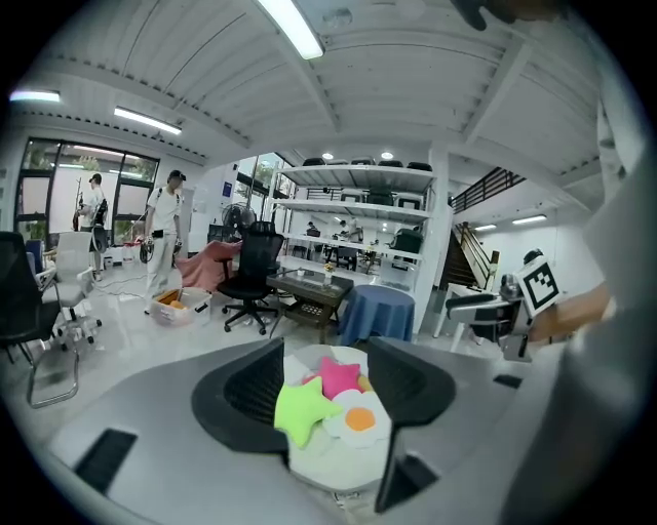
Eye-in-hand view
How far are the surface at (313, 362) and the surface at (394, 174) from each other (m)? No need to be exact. 1.9 meters.
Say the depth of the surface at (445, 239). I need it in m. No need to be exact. 3.3 meters.
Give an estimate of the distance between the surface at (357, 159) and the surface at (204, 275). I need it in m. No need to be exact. 2.3 meters.
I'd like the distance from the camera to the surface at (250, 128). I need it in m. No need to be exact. 2.2 meters.
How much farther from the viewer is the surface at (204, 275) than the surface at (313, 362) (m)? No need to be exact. 0.5 meters.
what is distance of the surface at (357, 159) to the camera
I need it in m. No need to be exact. 1.7 meters.
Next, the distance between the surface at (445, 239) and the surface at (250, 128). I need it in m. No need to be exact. 4.9 meters.
